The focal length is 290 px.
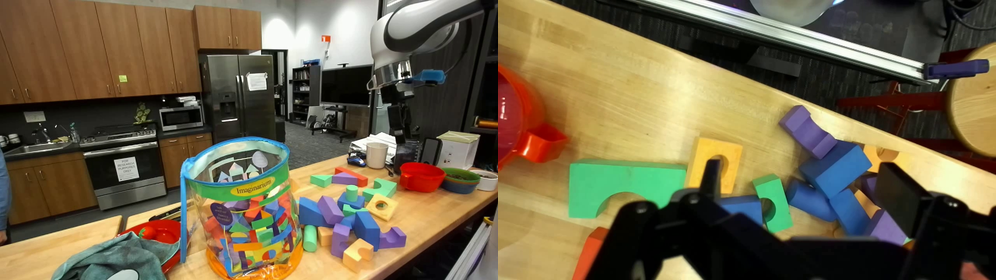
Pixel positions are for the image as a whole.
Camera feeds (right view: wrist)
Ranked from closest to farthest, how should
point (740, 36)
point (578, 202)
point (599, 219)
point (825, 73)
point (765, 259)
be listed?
point (765, 259) < point (578, 202) < point (599, 219) < point (740, 36) < point (825, 73)

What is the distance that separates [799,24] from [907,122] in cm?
139.7

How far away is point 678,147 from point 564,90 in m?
0.181

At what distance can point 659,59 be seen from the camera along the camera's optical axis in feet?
1.378

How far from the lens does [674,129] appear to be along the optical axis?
431 mm

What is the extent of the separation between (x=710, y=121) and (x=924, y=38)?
16.23 inches

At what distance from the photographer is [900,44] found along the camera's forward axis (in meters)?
0.508

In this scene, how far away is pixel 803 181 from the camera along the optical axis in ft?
1.508

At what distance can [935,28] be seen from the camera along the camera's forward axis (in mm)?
512

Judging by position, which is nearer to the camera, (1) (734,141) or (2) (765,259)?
(2) (765,259)

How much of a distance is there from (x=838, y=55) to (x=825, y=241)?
0.440 metres

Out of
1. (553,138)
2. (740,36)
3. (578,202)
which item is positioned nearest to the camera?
(553,138)

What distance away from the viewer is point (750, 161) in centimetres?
44.8

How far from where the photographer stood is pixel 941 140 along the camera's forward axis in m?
1.028

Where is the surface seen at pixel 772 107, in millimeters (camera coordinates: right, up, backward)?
(39, 52, -445)

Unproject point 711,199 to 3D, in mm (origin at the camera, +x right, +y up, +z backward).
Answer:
(-15, -25, -121)

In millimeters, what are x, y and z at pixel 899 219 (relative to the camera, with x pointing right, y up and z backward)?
(73, -38, -136)

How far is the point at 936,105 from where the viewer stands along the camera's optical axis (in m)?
0.861

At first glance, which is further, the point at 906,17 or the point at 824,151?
the point at 906,17

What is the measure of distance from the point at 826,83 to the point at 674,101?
1357 millimetres

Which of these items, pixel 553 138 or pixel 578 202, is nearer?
pixel 553 138

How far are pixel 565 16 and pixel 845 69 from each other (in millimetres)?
1504

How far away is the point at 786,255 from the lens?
7.7 cm
